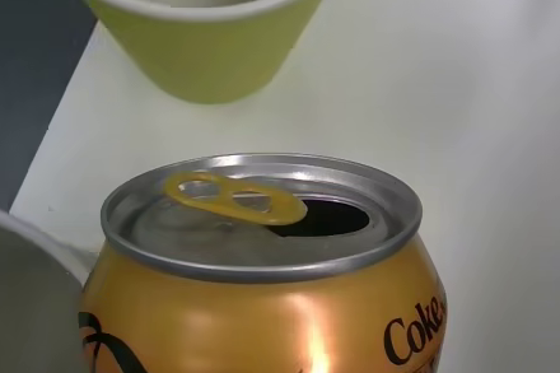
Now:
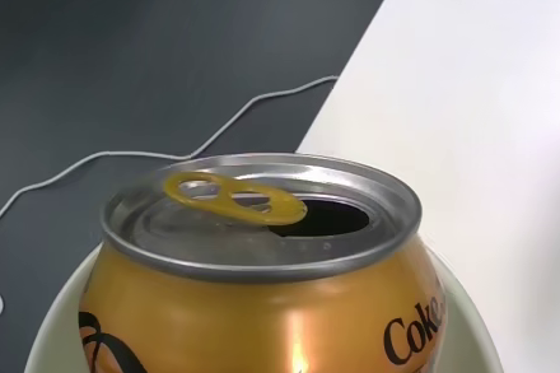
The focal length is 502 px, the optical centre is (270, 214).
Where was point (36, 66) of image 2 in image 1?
out of view
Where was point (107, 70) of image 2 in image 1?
out of view
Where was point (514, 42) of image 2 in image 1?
out of view
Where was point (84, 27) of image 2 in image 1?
out of view
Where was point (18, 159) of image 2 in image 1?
out of view
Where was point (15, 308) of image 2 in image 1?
out of view
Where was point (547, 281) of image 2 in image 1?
out of view
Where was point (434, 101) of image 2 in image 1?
out of view
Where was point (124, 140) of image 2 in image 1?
out of view
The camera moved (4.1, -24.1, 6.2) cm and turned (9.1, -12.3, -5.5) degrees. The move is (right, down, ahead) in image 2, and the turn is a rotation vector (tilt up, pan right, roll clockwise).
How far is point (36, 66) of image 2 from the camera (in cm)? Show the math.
Match in image 1: out of view, so can't triangulate
Depth ≈ 144.2 cm
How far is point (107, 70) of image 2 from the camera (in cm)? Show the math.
Match in image 1: out of view, so can't triangulate
Depth ≈ 141.9 cm
